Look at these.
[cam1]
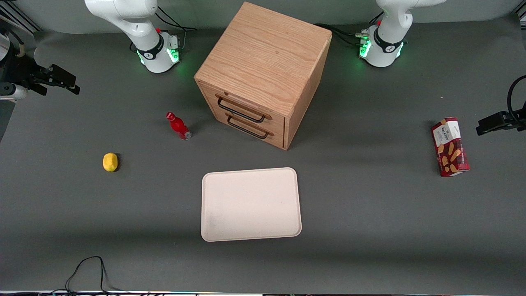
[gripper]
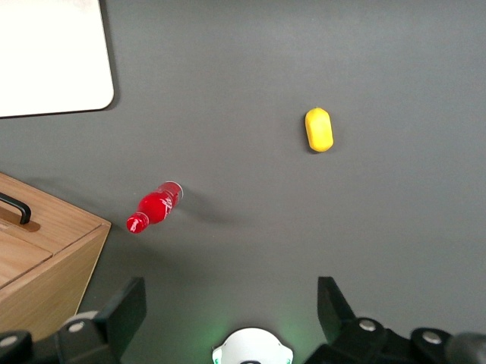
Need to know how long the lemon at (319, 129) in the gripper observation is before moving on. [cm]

8

